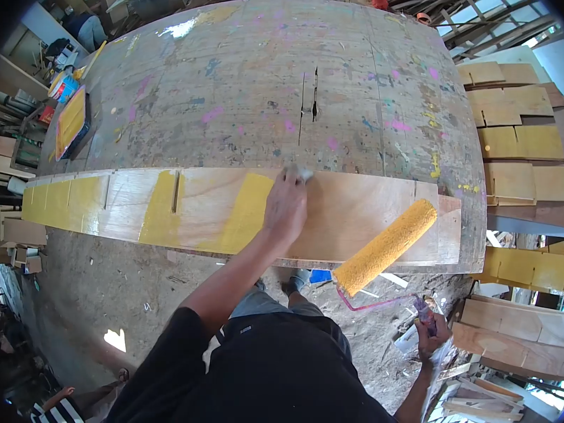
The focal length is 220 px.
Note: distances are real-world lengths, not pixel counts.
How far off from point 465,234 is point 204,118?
0.915 metres

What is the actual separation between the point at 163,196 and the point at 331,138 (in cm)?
47.9

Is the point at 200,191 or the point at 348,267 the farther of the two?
the point at 200,191

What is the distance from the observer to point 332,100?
0.588m

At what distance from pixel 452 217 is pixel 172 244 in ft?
2.539

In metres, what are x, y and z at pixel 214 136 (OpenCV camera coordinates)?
(-0.200, -0.223, 0.596)

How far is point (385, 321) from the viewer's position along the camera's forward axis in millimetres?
1251

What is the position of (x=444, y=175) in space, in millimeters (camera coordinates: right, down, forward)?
(509, -119, 536)

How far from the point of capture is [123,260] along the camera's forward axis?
140.3 centimetres

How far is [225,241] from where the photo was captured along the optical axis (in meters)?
0.471

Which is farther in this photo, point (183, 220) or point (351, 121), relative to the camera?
point (351, 121)

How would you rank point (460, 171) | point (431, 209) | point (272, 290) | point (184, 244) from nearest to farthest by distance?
point (431, 209) < point (184, 244) < point (460, 171) < point (272, 290)

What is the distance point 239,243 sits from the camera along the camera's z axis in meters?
0.467

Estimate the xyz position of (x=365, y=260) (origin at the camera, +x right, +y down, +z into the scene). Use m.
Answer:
(0.146, 0.084, 0.350)

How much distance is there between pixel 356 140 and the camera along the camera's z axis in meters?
0.569

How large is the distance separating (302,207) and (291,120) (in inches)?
12.79

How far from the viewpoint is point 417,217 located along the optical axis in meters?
0.344

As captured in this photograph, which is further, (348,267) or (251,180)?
(251,180)

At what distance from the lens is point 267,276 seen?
137.5 cm

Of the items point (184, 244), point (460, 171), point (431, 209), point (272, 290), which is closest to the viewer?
point (431, 209)

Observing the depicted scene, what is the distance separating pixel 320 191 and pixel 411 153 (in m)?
0.340

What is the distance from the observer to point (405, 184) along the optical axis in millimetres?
464

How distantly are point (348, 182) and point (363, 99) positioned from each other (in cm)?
32.4
